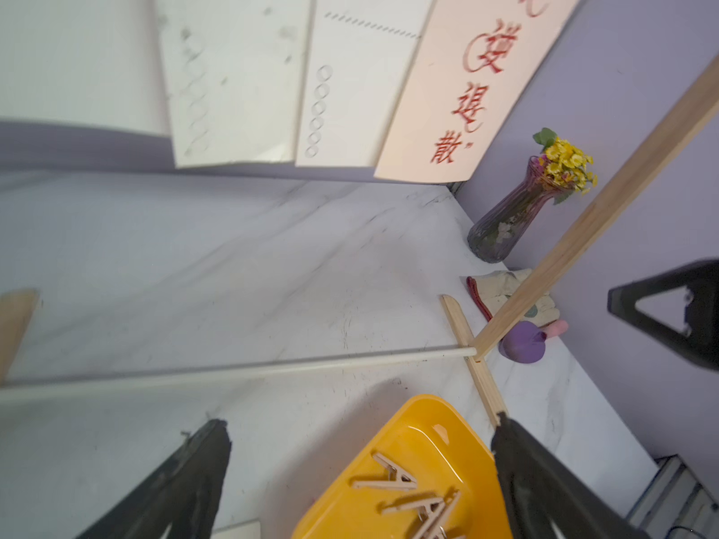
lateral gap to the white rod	left 295 mm
